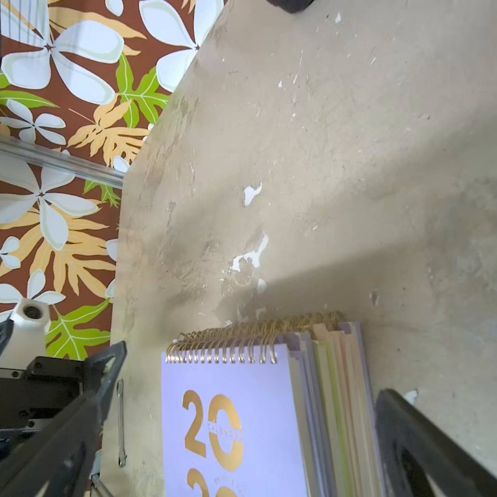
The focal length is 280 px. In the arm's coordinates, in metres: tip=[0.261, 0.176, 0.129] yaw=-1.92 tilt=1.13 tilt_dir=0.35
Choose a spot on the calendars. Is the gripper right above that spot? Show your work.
Calendars: at (228, 429)
Spot straight below the gripper: (405, 380)
Offset right in the picture ≈ -0.065 m
Offset up in the picture ≈ -0.027 m
Picture right, in the arm's axes = (cos(yaw), sin(yaw)) = (cos(-1.92), sin(-1.92)) = (-0.342, -0.940)
Picture up, in the arm's axes = (-sin(yaw), cos(yaw)) = (0.940, -0.342)
Move = offset right × picture right + offset up × picture up = -0.065 × (-0.342, -0.940) + (-0.027) × (0.940, -0.342) = (-0.003, 0.070) m
New position = tip + move = (0.261, 0.176) + (-0.003, 0.070) = (0.258, 0.246) m
Length of the move = √((-0.003)² + 0.070²) = 0.070 m
Lined up (within 0.02 m)? 0.070 ≥ 0.02, so no
